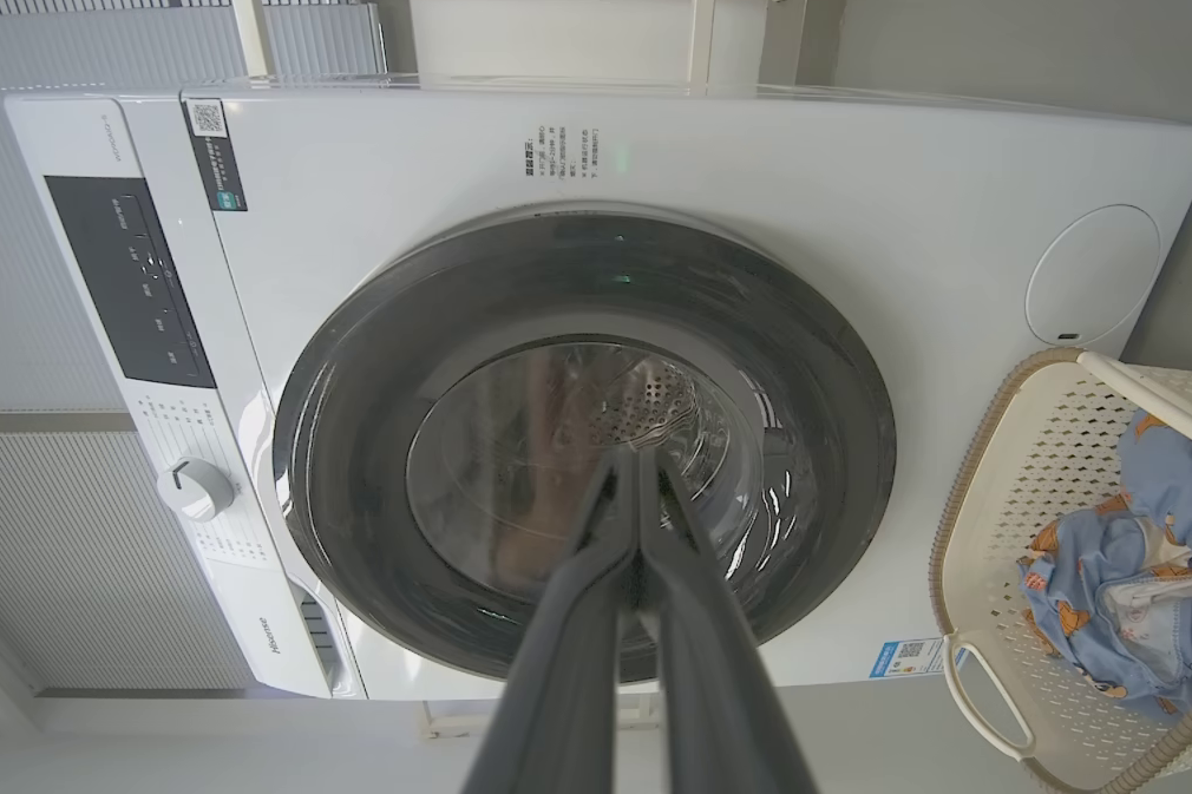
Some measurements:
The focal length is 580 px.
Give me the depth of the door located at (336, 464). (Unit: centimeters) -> I'd estimate 40.9 centimeters.
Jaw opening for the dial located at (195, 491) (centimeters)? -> The dial located at (195, 491): about 5.3 centimeters.
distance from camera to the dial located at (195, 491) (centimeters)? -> The depth is 45.4 centimeters.
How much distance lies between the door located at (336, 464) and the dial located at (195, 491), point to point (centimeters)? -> Around 14.9 centimeters, point to point.
